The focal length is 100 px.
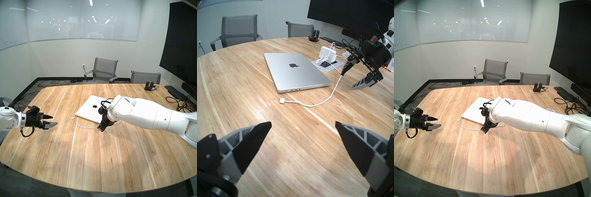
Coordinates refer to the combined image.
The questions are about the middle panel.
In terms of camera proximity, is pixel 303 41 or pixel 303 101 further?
pixel 303 41

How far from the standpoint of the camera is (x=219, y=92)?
0.927 feet

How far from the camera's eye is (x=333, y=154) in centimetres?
19.7

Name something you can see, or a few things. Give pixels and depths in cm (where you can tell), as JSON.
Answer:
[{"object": "MacBook", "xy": [295, 71], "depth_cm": 39.7}, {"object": "white power adapter", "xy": [327, 53]}, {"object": "recessed socket panel", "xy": [327, 65], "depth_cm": 53.5}]

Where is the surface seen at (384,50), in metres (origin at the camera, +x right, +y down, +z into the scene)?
(0.258, -0.142, 0.219)

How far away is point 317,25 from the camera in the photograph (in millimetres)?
1231

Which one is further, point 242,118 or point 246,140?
point 242,118

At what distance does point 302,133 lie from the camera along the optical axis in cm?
22.7

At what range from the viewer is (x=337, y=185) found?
152 mm

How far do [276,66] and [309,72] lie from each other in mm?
144

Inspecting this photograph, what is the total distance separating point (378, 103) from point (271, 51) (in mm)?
626

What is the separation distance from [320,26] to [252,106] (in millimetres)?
1470

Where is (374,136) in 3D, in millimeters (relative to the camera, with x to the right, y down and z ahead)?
(60, 29, 62)

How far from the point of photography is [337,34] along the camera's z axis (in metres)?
1.12

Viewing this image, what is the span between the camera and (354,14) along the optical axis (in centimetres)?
80.3

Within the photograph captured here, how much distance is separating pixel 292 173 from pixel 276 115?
137 millimetres

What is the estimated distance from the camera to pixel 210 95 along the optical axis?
0.883ft
